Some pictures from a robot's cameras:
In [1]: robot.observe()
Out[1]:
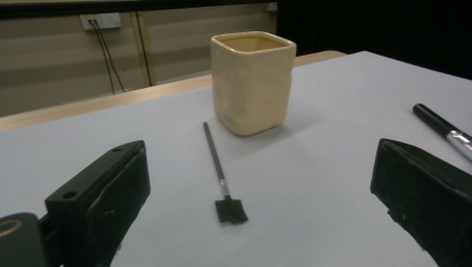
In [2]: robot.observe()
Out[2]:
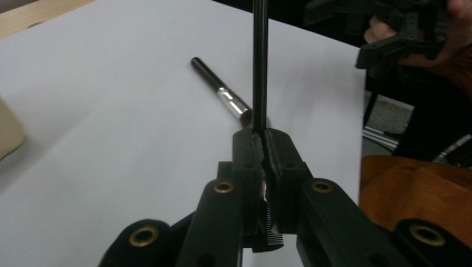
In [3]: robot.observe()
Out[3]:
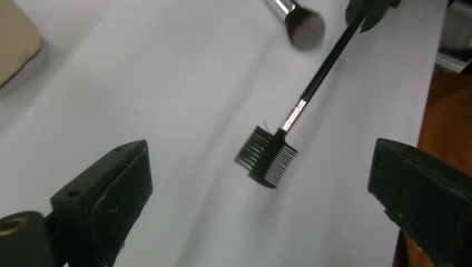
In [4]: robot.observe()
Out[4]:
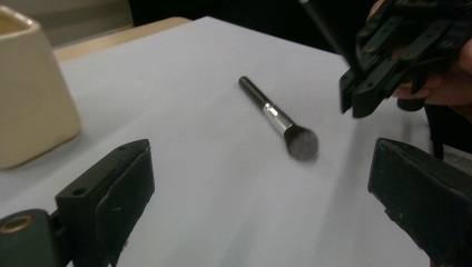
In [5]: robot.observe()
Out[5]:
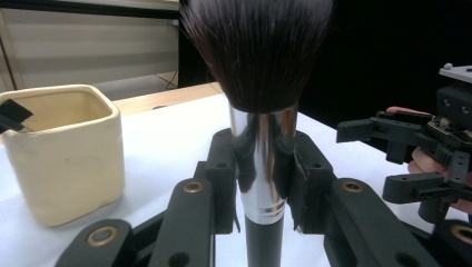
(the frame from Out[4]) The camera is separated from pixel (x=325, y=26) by 10.5 cm.
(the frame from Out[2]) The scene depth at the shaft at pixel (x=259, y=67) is 10.7 cm.
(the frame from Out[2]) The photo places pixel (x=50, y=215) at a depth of 19.7 cm.
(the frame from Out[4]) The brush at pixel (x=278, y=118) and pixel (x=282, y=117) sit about 0.4 cm from each other.
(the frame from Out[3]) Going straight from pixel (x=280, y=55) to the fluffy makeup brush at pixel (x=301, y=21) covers 3.4 cm.
